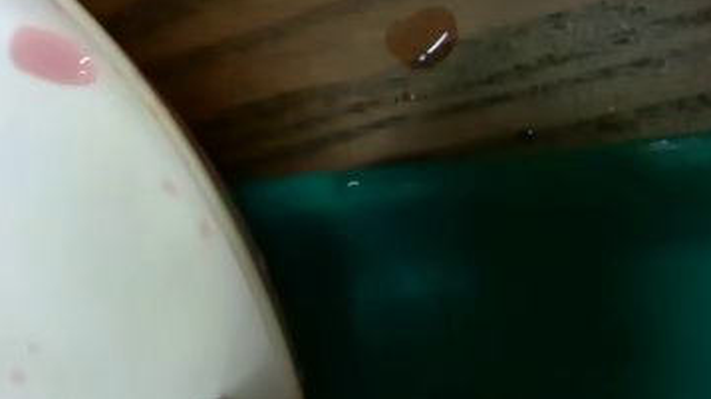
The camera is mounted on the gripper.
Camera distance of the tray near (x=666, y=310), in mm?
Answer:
Close to 91mm.
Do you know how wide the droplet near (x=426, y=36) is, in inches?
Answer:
Close to 0.4in.
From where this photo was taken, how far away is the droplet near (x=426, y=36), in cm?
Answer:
It's about 10.3cm away.
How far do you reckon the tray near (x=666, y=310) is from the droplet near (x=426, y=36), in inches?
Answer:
About 2.1in.
